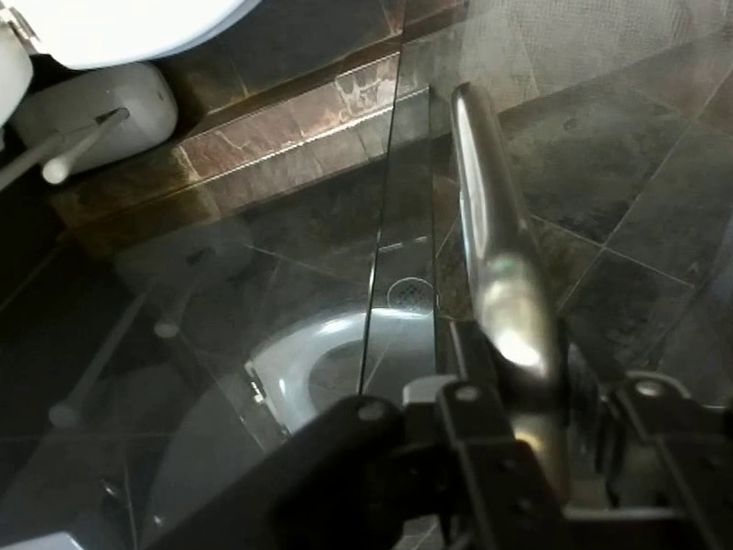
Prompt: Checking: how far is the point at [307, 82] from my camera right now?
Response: 125.0 cm

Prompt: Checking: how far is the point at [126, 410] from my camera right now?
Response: 109.9 cm

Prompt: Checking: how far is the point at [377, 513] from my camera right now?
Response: 12.1 cm

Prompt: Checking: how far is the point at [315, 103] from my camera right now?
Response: 117.0 cm

